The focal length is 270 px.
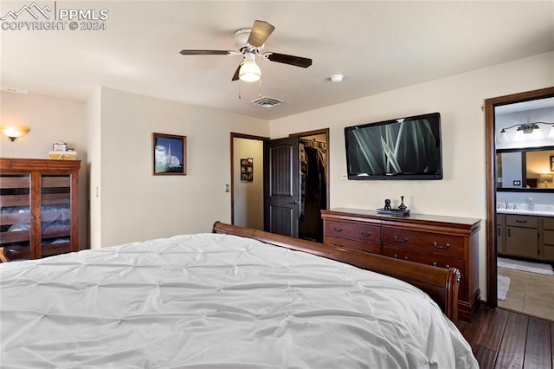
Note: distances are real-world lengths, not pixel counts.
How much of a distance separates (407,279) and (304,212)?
313 centimetres

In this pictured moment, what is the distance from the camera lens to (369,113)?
143 inches

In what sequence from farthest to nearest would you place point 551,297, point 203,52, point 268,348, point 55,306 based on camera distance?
point 551,297 → point 203,52 → point 55,306 → point 268,348

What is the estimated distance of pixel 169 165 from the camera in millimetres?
3730

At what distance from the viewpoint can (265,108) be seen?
420cm

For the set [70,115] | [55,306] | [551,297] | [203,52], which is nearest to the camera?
[55,306]

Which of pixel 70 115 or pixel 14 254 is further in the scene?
pixel 70 115

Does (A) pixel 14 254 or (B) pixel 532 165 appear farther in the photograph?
(B) pixel 532 165

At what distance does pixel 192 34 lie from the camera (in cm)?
205

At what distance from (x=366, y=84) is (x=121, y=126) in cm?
299

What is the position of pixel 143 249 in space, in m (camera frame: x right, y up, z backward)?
(-0.94, -0.46, -1.91)

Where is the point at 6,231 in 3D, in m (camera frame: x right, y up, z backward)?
(-3.06, -0.53, -3.07)

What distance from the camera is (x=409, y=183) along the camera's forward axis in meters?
3.29

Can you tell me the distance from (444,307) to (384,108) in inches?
110

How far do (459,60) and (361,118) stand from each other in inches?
52.8

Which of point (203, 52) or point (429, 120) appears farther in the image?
point (429, 120)

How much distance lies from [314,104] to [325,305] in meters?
3.38

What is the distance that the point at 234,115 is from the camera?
4465 mm

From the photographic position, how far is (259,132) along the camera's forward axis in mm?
4840

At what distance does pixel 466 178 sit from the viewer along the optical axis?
2.86 metres

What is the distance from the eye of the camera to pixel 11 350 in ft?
2.58

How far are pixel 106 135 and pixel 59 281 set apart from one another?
7.78ft

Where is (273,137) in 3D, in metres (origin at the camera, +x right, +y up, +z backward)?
(-0.07, 0.87, -4.99)
